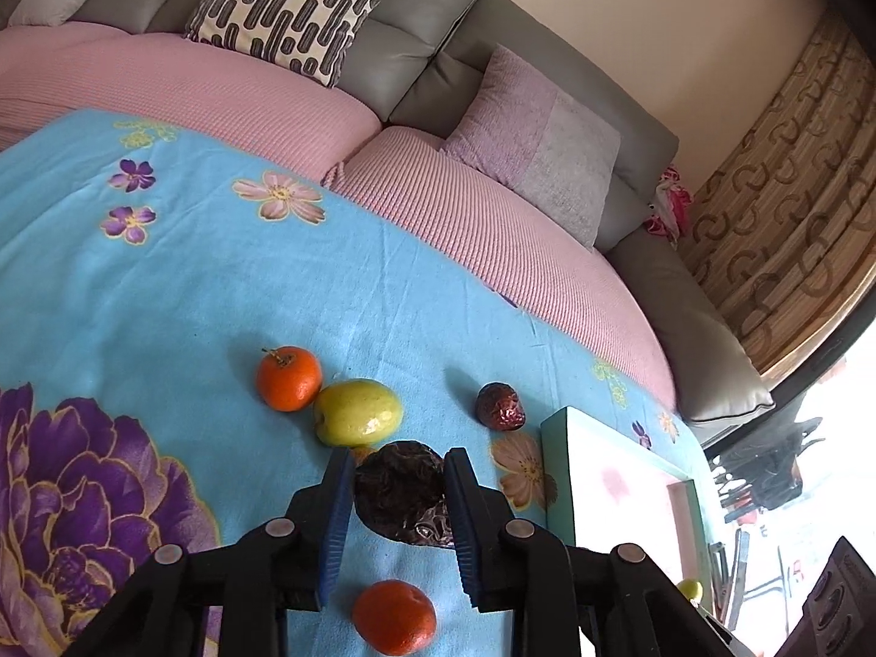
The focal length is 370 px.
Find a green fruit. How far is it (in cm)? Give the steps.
Pixel: (359, 412)
Endpoints: (314, 416), (402, 408)
Size in the image = sqrt((402 - 314)**2 + (416 - 408)**2) = 88 px
Actual size ~ 4.9 cm
Distance = focal length * actual size / size in the image = 370 * 4.9 / 88 = 20.6 cm
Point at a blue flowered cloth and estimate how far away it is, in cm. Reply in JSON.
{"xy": [95, 294], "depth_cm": 16.4}
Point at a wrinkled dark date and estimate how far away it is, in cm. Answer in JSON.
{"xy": [400, 503], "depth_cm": 11.3}
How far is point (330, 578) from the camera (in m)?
0.074
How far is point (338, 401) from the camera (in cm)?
18.8
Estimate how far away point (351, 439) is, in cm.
18.9
